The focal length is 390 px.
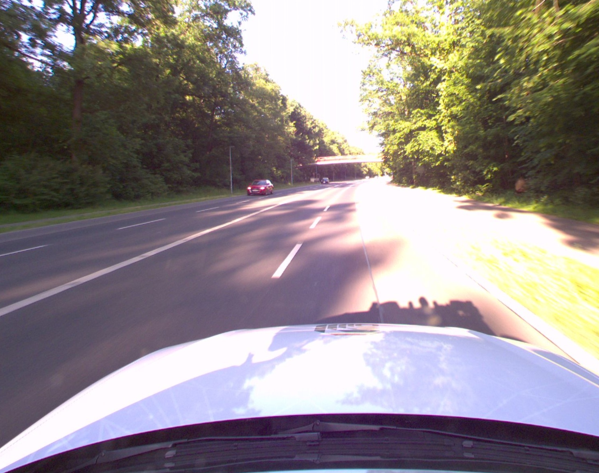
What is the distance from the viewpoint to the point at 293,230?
11591 mm

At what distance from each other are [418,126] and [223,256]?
91.9ft

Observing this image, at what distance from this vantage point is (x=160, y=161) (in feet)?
113

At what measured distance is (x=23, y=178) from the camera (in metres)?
20.4

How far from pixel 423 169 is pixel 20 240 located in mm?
39879

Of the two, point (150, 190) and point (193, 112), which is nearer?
point (150, 190)

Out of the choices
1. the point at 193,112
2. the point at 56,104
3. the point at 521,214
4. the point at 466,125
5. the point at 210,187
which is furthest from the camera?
the point at 193,112

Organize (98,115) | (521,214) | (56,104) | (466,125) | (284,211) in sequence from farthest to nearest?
(98,115)
(56,104)
(466,125)
(284,211)
(521,214)

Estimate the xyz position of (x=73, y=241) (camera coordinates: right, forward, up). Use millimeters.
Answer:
(-5472, 10422, -62)

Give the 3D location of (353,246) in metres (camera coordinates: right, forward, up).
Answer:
(1.23, 8.69, -0.20)

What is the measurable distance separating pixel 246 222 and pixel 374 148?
65520 millimetres

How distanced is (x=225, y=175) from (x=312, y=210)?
3015 cm

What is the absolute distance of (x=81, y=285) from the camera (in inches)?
245

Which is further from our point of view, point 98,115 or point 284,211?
point 98,115

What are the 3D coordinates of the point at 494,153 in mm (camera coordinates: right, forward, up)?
(11453, 21453, 4691)

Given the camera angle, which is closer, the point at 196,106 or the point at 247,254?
the point at 247,254

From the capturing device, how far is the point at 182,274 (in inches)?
262

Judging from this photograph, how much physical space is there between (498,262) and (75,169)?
2409 cm

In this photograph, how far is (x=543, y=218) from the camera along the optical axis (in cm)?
1186

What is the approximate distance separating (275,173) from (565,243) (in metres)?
73.0

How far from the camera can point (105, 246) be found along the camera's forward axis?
9.55 meters

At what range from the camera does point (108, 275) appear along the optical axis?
680cm

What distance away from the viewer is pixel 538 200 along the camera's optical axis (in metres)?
15.1
